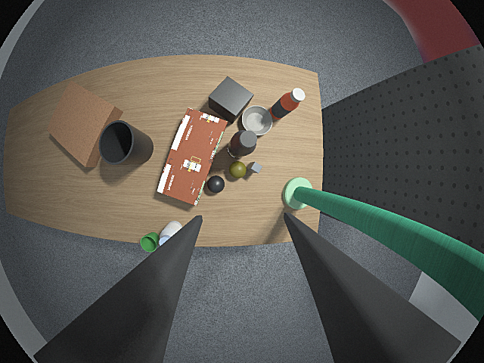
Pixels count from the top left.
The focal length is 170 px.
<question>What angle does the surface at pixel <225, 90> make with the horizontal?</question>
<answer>0°</answer>
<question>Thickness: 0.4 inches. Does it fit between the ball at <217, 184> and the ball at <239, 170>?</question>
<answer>yes</answer>
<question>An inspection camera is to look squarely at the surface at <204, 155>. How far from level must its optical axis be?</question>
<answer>90°</answer>
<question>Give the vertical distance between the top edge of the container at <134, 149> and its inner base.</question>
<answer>4.8 inches</answer>
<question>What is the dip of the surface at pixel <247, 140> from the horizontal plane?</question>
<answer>0°</answer>
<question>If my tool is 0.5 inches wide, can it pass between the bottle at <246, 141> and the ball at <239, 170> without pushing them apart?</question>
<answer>no</answer>
